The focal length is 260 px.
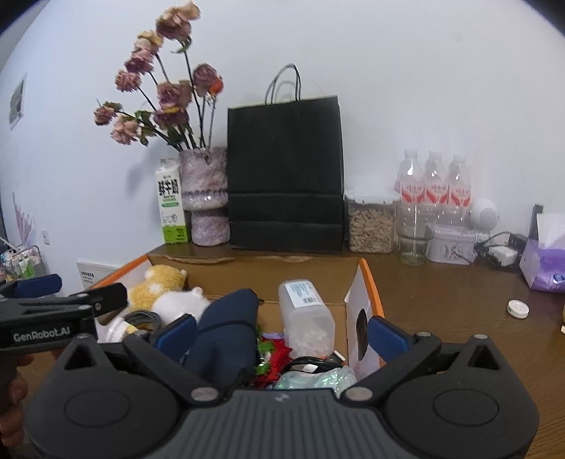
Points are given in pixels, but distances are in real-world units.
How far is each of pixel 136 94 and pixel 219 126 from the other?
379 mm

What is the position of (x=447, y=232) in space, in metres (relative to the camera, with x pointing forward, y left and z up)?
(0.468, -0.343, 0.047)

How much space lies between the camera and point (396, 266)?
1.553 feet

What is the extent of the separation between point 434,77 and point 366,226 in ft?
1.386

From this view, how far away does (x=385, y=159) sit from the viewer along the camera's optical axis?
56.3 cm

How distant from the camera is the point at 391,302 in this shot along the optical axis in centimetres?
36.0

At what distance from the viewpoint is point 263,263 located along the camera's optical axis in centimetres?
35.6

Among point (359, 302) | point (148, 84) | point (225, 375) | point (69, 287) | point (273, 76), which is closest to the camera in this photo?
point (225, 375)

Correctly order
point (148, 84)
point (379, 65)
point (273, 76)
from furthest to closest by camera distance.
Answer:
point (148, 84) > point (273, 76) > point (379, 65)

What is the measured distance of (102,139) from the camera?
760 millimetres

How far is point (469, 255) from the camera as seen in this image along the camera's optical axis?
1.475 feet

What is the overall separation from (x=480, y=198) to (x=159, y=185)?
825mm

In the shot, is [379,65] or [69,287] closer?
[379,65]

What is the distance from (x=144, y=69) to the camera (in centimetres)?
39.1

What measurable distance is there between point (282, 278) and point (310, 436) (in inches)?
12.40

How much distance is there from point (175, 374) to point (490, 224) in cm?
67.6

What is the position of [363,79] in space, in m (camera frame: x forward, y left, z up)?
(0.502, -0.192, 0.418)

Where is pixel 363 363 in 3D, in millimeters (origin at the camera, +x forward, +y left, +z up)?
(205, -69, -93)

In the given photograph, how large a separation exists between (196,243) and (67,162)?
0.889 metres

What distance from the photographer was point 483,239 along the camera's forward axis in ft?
1.633

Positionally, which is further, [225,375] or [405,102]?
[405,102]

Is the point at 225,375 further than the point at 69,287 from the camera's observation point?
No

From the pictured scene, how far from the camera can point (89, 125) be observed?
2.474 feet
